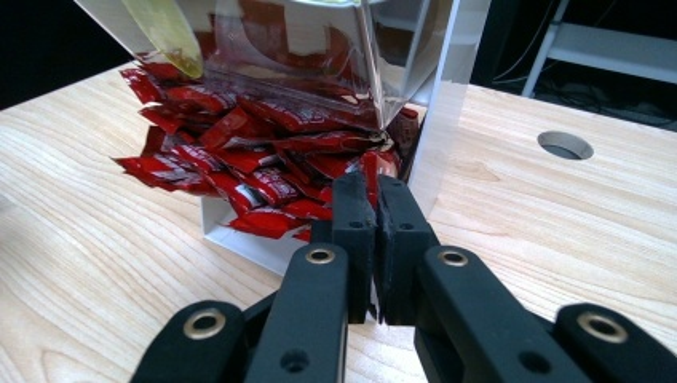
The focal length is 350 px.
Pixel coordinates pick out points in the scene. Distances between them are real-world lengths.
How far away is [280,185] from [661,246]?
27.7 cm

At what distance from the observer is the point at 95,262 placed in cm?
23.6

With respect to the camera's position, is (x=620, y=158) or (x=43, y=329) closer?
(x=43, y=329)

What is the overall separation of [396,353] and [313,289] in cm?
15.2

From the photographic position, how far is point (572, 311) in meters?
0.058

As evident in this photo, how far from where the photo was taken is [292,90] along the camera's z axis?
0.129m

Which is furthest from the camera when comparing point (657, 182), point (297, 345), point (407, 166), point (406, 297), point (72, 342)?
point (657, 182)

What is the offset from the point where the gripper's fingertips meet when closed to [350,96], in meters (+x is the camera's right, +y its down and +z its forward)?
(-0.005, -0.039, 0.005)

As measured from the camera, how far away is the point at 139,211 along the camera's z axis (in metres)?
0.272

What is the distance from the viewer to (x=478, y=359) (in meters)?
0.051

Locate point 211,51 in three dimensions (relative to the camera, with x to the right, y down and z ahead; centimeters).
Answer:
(-4.6, -5.1, 12.6)

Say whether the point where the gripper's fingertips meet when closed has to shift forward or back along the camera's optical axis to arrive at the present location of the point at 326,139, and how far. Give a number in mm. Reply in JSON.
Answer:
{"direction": "forward", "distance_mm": 19}

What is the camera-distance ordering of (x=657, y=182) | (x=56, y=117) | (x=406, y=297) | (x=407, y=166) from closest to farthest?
(x=406, y=297)
(x=407, y=166)
(x=657, y=182)
(x=56, y=117)

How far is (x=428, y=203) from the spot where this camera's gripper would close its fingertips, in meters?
0.140

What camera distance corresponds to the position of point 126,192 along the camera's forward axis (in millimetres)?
288

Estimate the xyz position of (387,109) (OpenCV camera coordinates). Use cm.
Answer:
(1.6, -2.7, 11.3)

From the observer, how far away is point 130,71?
16.2 cm

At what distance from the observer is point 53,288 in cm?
22.1

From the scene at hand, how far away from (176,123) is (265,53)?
75 millimetres

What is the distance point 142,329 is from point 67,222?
124mm

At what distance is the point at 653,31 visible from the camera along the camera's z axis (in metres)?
1.418

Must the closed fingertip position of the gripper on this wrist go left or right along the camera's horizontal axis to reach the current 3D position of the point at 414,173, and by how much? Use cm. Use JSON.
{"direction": "right", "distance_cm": 2.5}

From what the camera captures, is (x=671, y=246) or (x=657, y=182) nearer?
(x=671, y=246)

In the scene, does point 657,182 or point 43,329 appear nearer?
point 43,329

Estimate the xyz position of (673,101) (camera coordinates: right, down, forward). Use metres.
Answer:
(1.554, -0.417, 1.602)

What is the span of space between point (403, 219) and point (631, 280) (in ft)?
0.768

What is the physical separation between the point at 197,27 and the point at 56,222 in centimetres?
23.4
